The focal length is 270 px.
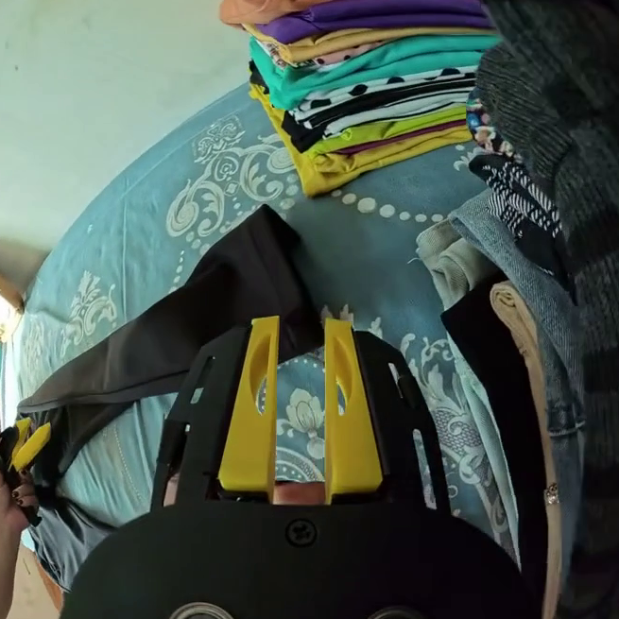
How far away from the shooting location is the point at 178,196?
0.379 m

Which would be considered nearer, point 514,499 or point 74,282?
point 514,499

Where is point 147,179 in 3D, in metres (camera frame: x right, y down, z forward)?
(-0.322, -0.269, 0.443)

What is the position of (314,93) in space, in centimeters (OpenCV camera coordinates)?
(0.5, -19.6, 19.7)

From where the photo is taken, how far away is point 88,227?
0.498 m

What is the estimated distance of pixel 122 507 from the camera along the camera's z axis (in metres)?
0.247

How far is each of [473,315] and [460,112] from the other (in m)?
0.251

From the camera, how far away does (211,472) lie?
56mm

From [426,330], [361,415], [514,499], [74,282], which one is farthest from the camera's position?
[74,282]

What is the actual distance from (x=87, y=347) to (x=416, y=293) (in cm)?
51.6

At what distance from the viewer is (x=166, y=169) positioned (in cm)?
42.4

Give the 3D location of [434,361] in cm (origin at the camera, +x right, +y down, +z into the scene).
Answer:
(9.7, 3.9, 18.9)

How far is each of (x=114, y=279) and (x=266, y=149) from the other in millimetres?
326

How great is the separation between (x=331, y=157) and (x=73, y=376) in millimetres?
510

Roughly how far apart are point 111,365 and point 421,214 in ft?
1.286

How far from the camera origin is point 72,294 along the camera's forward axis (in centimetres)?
44.3

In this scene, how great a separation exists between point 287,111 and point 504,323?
29.3 cm

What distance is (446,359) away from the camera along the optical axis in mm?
186

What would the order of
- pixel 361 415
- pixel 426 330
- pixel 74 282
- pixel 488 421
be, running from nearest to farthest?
1. pixel 361 415
2. pixel 488 421
3. pixel 426 330
4. pixel 74 282

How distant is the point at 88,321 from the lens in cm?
38.7

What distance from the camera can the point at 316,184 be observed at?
0.270 meters

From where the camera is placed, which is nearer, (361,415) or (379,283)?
(361,415)

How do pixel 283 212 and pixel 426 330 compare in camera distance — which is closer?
pixel 426 330
